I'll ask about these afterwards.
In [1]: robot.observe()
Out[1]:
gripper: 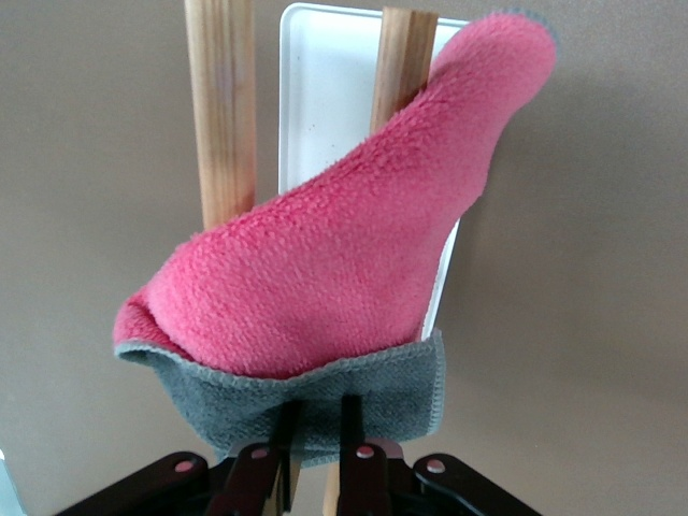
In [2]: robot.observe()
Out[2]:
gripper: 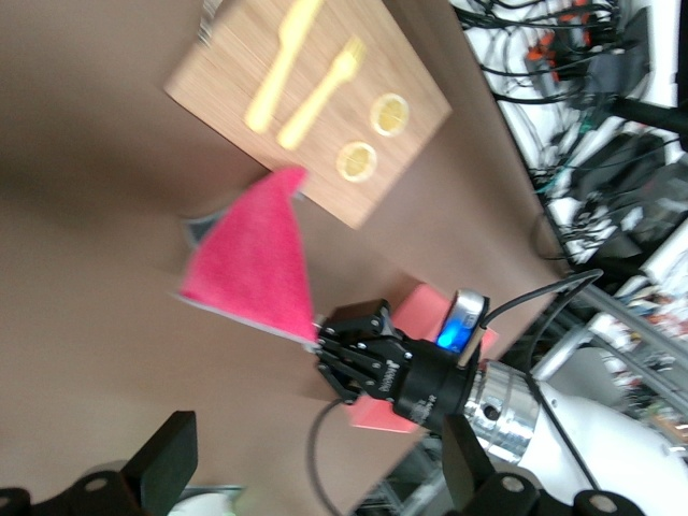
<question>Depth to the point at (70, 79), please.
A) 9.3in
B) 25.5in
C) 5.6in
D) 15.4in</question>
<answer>D</answer>
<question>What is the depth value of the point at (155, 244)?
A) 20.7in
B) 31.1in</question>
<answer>A</answer>
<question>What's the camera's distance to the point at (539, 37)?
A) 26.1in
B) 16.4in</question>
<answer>A</answer>
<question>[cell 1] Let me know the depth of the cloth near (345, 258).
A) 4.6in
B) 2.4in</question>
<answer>A</answer>
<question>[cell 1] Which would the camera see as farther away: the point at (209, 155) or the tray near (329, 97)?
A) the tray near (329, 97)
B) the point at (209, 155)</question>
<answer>A</answer>
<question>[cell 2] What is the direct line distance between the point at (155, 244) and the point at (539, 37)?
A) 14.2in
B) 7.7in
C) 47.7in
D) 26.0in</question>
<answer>D</answer>
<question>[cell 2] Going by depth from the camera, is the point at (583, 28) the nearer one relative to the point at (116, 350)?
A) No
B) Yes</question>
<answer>A</answer>
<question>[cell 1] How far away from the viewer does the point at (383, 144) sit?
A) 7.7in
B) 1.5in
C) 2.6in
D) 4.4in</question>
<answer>D</answer>
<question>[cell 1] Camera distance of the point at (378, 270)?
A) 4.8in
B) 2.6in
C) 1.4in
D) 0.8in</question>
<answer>A</answer>
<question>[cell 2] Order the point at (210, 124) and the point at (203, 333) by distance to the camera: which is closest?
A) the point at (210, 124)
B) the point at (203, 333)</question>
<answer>A</answer>
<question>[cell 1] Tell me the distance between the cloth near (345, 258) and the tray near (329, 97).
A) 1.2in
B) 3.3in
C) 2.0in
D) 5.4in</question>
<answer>D</answer>
